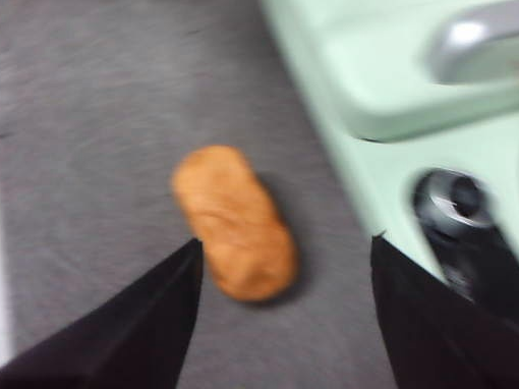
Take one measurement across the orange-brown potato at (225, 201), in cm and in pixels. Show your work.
True size ≈ 9.8 cm
Endpoints: (200, 148), (271, 296)
Size in the image = sqrt((271 - 200)^2 + (296 - 148)^2) = 164 px
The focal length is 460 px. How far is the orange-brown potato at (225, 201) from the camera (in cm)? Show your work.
Depth = focal length * true size / size in the image = 460 * 9.8 / 164 = 27.5 cm
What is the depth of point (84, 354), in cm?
7.2
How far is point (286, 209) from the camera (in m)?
0.312
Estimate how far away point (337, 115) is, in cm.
28.4
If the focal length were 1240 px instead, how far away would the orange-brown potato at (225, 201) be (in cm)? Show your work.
Depth = focal length * true size / size in the image = 1240 * 9.8 / 164 = 74.1 cm
